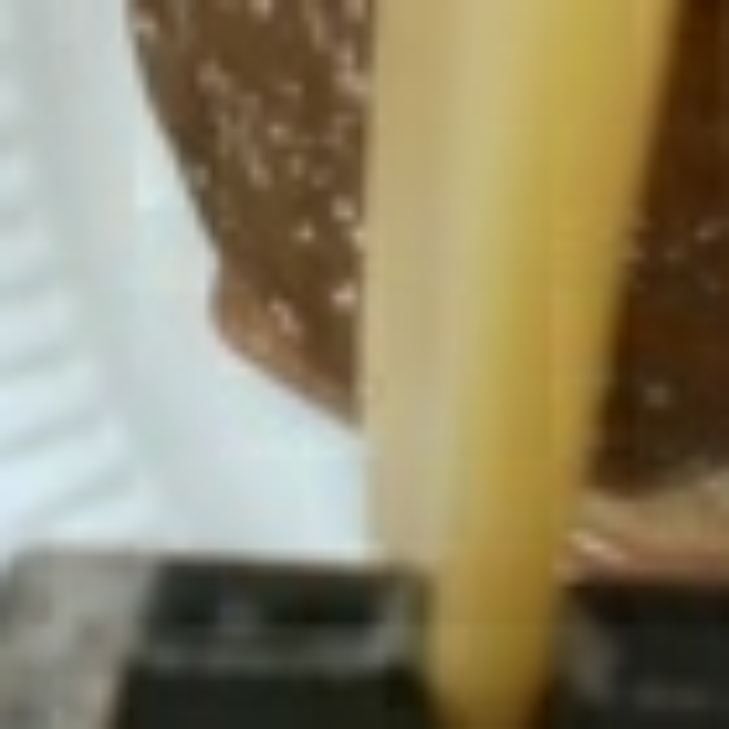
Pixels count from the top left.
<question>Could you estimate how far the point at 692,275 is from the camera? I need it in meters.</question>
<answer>0.112</answer>
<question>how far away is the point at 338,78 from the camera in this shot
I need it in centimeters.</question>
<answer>12.7</answer>
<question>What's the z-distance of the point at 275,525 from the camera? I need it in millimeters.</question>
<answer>167</answer>
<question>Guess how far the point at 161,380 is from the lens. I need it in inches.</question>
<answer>6.7</answer>
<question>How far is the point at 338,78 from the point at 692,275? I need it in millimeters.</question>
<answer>34</answer>
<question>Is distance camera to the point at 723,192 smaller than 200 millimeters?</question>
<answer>Yes</answer>
